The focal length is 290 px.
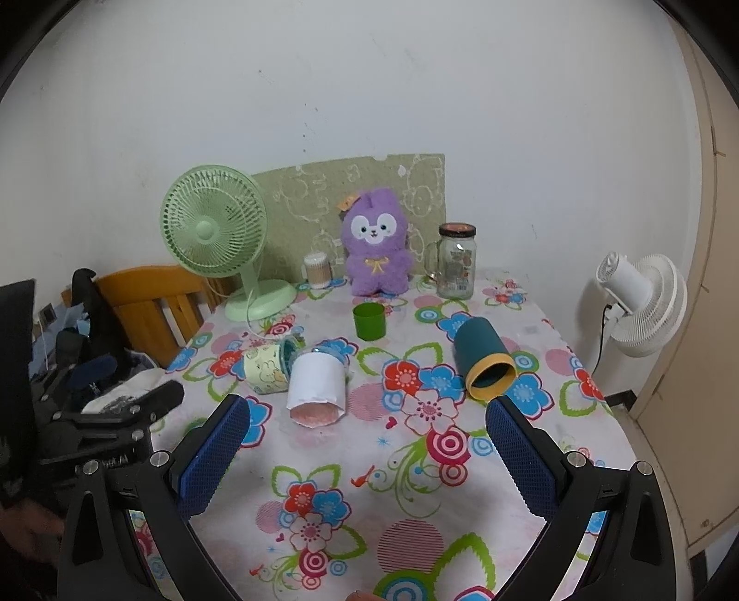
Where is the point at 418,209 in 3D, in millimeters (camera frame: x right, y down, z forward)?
(113, -239, 600)

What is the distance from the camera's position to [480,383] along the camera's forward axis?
34.3 centimetres

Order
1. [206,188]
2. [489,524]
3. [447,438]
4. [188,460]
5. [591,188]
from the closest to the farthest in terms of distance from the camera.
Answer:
[188,460] < [489,524] < [447,438] < [206,188] < [591,188]

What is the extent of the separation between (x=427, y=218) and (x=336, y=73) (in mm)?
394

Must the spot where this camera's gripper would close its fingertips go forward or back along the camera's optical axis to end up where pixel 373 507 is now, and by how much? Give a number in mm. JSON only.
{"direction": "forward", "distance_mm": 97}

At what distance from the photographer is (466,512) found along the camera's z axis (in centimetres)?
20.7

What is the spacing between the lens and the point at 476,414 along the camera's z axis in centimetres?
30.6

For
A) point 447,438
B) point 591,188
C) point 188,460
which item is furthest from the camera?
point 591,188

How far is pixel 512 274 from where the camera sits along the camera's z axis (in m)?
0.658

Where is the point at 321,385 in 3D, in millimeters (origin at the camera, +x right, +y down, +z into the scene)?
(-51, 77, 306)

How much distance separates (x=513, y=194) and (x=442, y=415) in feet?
1.754

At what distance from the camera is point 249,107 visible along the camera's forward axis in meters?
0.475

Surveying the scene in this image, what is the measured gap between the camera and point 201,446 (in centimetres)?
7.1

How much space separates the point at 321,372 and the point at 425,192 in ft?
1.518

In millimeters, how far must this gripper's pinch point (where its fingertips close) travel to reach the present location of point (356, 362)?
289

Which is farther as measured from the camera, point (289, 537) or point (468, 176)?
point (468, 176)

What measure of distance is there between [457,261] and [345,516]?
17.59 inches

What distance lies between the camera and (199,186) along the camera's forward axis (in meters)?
0.386

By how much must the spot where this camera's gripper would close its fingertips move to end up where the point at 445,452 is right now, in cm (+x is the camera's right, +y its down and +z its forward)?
(8.2, 10.8, 14.1)

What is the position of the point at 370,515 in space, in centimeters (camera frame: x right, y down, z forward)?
(0.3, 18.6, 21.8)

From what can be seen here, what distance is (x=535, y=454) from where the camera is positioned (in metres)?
0.068

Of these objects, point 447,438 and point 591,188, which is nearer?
point 447,438

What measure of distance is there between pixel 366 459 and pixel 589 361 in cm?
96.1

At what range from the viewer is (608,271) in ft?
1.624

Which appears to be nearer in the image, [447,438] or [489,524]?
[489,524]

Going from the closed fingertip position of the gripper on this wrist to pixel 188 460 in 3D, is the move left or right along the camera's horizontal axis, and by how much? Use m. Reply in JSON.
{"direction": "left", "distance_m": 0.054}

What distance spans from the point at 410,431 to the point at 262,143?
63.4 centimetres
